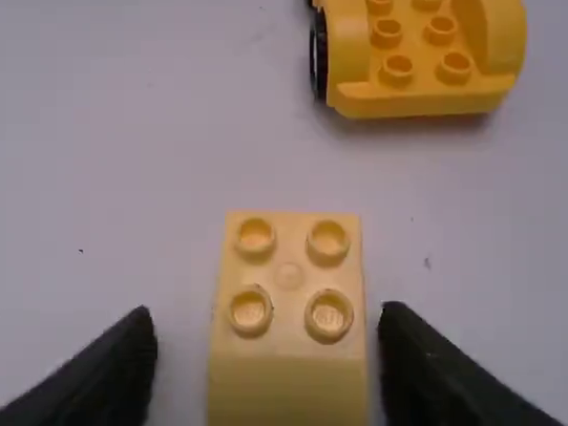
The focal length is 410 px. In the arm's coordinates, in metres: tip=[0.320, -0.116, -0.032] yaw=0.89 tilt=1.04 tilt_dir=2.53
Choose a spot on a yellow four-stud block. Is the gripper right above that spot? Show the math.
Yellow four-stud block: pixel (290, 373)
Going straight down, the gripper lands at: (269, 326)
Gap right in the picture ≈ 0.006 m
Gap up in the picture ≈ -0.012 m
Picture right, in the arm's axes = (cos(yaw), sin(yaw)) = (cos(0.89), sin(0.89)) = (0.629, 0.777)
Picture up, in the arm's axes = (-sin(yaw), cos(yaw)) = (-0.777, 0.629)
Move = gap right · picture right + gap up · picture up = 0.006 · (0.629, 0.777) + (-0.012) · (-0.777, 0.629) = (0.013, -0.003) m
Goal = tip + move = (0.320, -0.116) + (0.013, -0.003) = (0.333, -0.119) m
Length of the move = √(0.013² + (-0.003)²) = 0.013 m
Lined up (within 0.02 m)? 0.013 < 0.02, so yes
